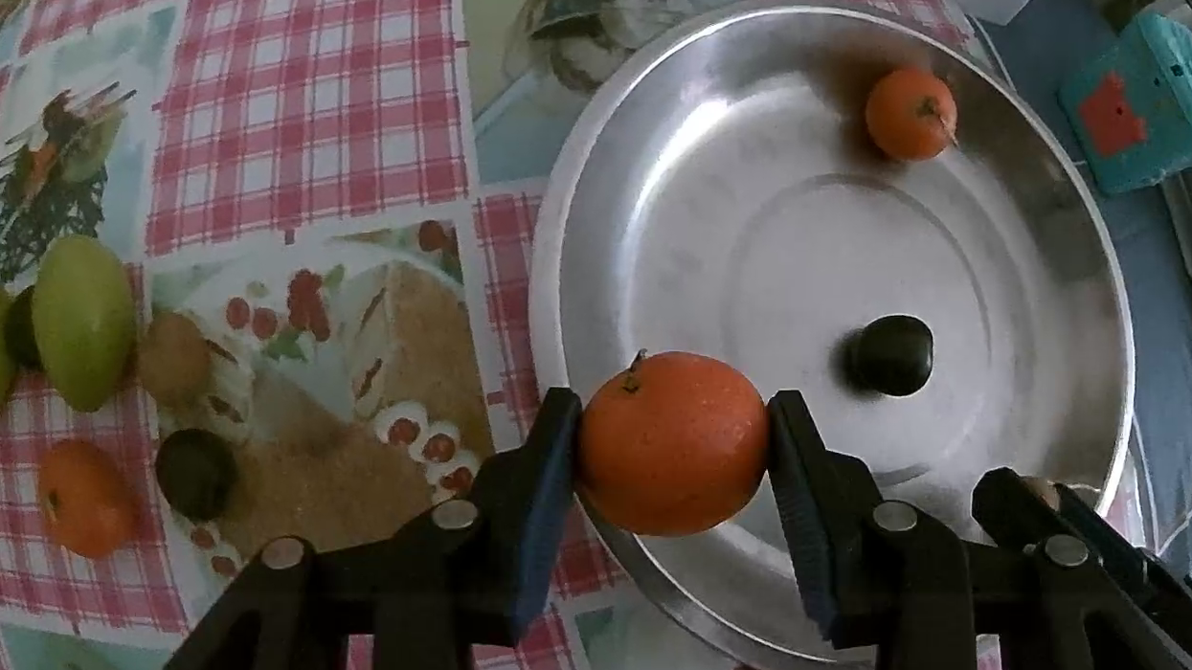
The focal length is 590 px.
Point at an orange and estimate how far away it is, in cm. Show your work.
Pixel: (675, 433)
Edges: (578, 439), (767, 448)
Size in pixels = √((767 - 578)² + (448 - 439)²) = 189 px
Physical size ≈ 3.6 cm
Distance from the camera = focal length × physical size / size in pixels = 590 × 3.6 / 189 = 11.2 cm
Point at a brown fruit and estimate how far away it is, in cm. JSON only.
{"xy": [169, 354], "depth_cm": 12.1}
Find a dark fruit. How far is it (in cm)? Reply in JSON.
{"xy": [893, 350], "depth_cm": 17.7}
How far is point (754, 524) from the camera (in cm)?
16.5
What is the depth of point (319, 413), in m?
0.147
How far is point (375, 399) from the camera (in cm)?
15.3
